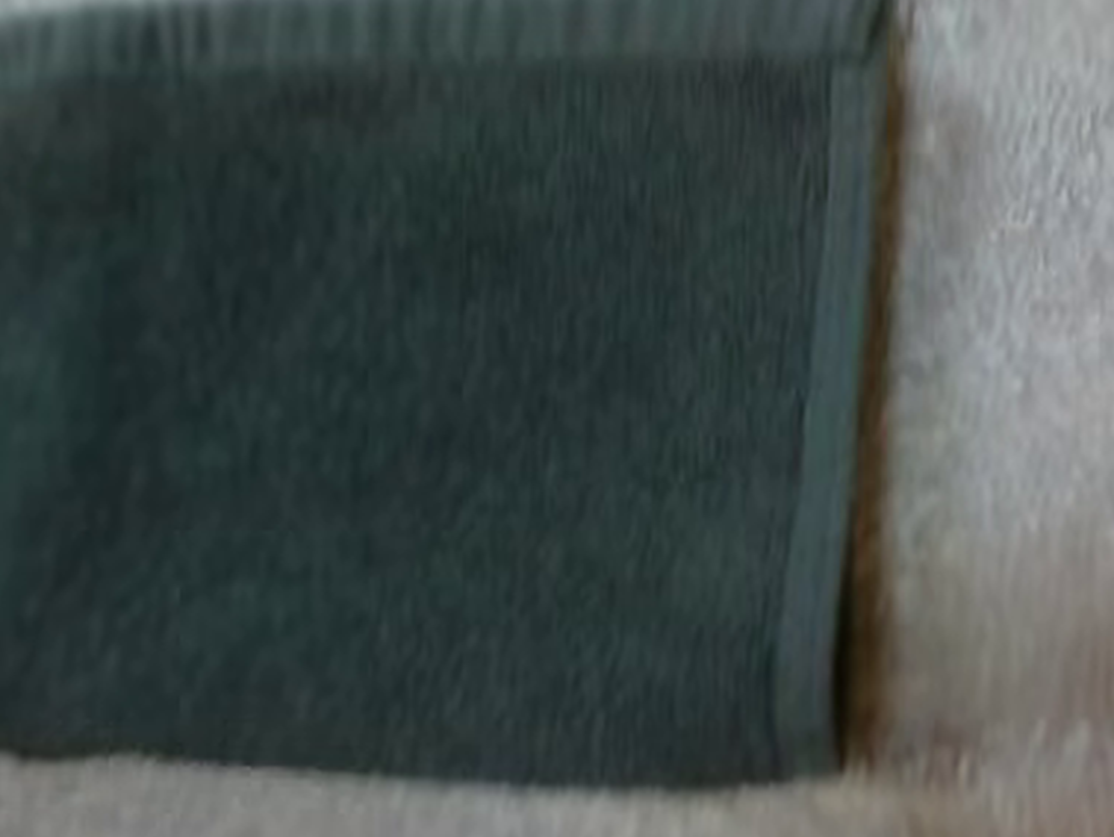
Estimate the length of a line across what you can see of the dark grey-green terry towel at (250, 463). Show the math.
True size ≈ 14.4 cm
Opposite edges: (250, 1), (250, 761)
Apparent size = 761 - 1 = 760 px
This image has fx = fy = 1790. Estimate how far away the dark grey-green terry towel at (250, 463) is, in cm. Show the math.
Depth = focal length * true size / apparent size = 1790 * 14.4 / 760 = 33.9 cm
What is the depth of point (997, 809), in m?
0.279
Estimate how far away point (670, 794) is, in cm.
29.8
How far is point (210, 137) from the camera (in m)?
0.343
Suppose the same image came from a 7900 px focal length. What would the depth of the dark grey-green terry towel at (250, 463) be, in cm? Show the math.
Depth = focal length * true size / apparent size = 7900 * 14.4 / 760 = 149.7 cm
